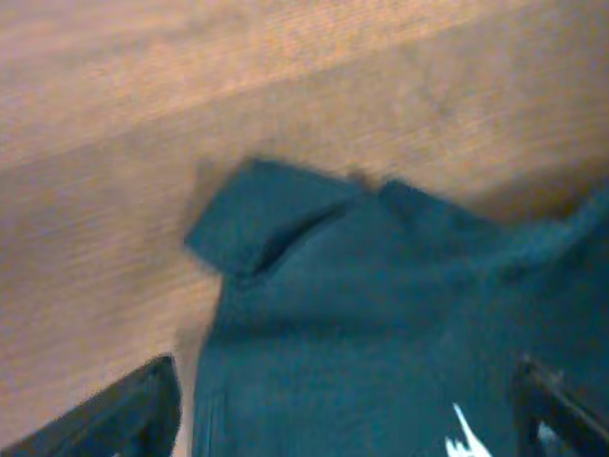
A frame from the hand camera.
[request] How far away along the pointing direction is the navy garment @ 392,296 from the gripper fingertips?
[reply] The axial distance from the jaws to the navy garment @ 392,296 is 86 mm.
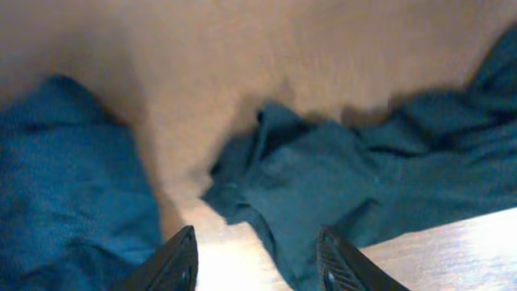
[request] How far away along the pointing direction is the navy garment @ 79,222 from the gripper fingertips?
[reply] The axial distance from the jaws to the navy garment @ 79,222 is 173 mm.
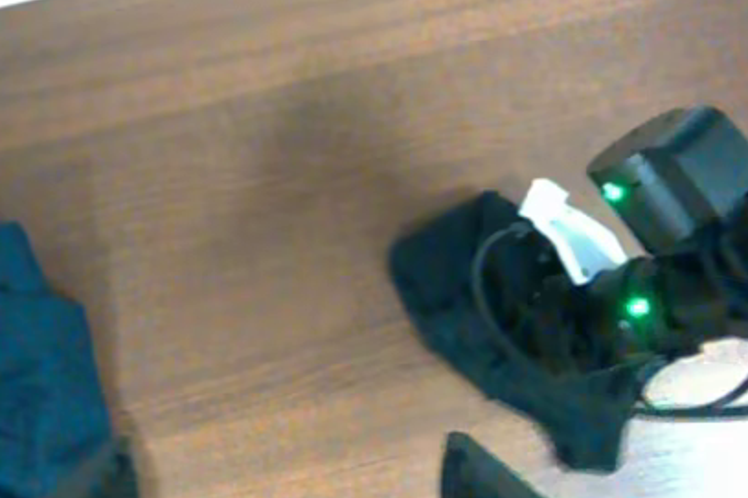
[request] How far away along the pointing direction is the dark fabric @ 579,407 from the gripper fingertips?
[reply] The axial distance from the jaws to the dark fabric @ 579,407 is 283 mm.
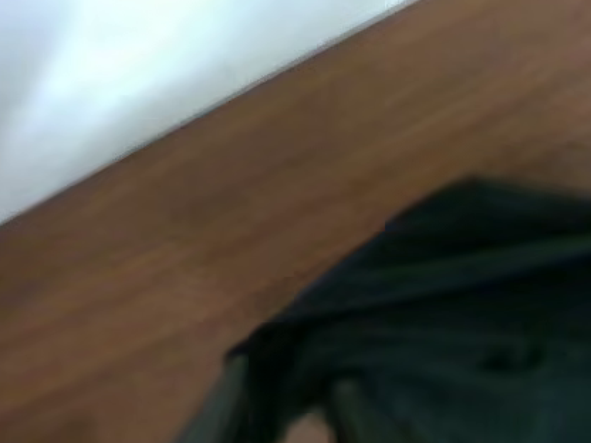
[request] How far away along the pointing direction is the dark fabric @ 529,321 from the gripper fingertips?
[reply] The axial distance from the jaws to the dark fabric @ 529,321 is 154 mm.
